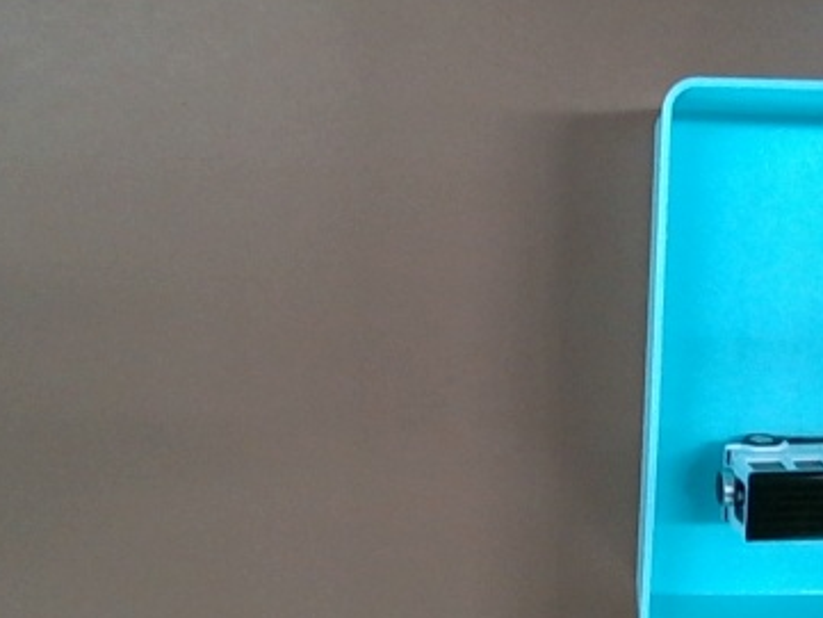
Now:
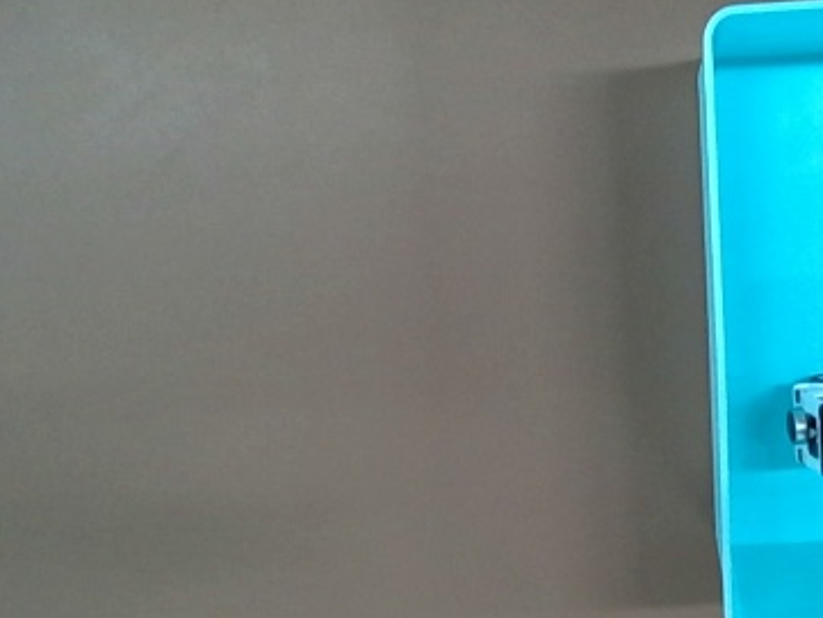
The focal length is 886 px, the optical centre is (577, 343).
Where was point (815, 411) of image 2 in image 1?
[744, 477]
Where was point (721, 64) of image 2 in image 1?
[679, 118]
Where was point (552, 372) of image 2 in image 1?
[483, 413]
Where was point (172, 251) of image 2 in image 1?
[88, 259]
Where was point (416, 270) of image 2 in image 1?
[348, 299]
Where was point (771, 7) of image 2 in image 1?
[734, 83]
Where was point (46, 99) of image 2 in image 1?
out of view
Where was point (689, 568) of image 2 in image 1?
[607, 614]
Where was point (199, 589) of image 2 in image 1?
[100, 607]
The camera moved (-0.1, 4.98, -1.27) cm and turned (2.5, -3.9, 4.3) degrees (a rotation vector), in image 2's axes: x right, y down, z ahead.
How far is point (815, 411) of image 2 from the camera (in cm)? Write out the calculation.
Same point in image 1: (744, 477)
Lens distortion: small
With the camera's turn undone = (744, 477) rotated by (-2.5, 3.9, -4.3) degrees = (820, 504)
Shift in y = 504 - 411 = 93 px
Pixels from centre = 504 - 343 = 161 px
Depth = (focal length * move down - pixels from centre * move ahead) / shift = (886 * 4.98 - 161 * (-1.27)) / 93 = (4412.28 - (-204.47)) / 93 = 4616.75 / 93 = 49.6 cm
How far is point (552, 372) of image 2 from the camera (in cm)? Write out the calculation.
Same point in image 1: (483, 413)
Lens distortion: small
With the camera's turn undone = (483, 413) rotated by (-2.5, 3.9, -4.3) degrees = (550, 456)
Shift in y = 456 - 372 = 84 px
Pixels from centre = 456 - 343 = 113 px
Depth = (focal length * move down - pixels from centre * move ahead) / shift = (886 * 4.98 - 113 * (-1.27)) / 84 = (4412.28 - (-143.51)) / 84 = 4555.79 / 84 = 54.2 cm
